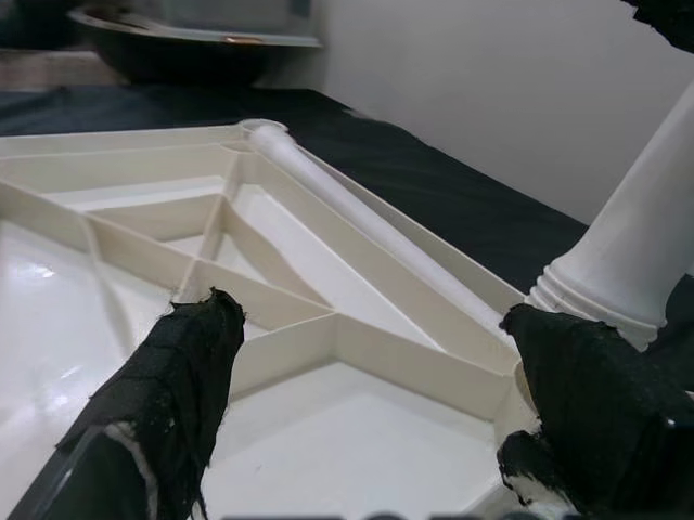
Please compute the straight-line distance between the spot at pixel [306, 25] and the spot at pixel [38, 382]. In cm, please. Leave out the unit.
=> 76
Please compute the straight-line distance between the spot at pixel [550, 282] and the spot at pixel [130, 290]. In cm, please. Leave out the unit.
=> 25
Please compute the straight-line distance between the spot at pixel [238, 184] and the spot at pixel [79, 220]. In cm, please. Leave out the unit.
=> 15
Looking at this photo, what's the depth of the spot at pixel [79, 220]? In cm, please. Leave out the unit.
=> 30
